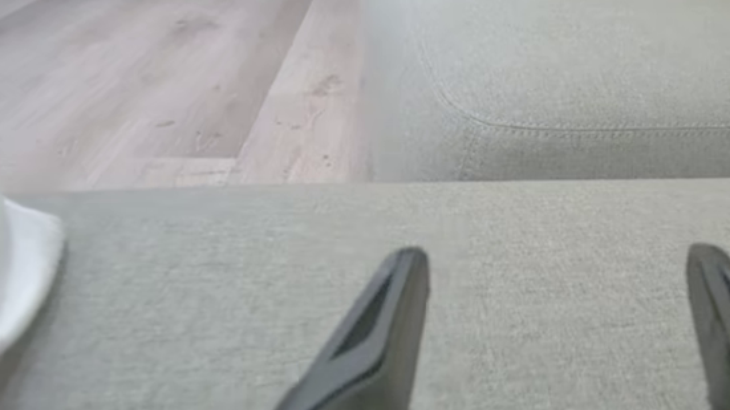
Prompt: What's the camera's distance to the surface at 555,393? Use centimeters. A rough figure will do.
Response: 17cm

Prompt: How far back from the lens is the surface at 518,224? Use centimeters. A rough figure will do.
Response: 26cm

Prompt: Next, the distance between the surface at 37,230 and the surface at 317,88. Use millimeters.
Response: 1281mm

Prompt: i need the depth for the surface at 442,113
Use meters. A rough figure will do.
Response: 0.52m

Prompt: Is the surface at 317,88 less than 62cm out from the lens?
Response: no

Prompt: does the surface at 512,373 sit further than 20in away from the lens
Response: no

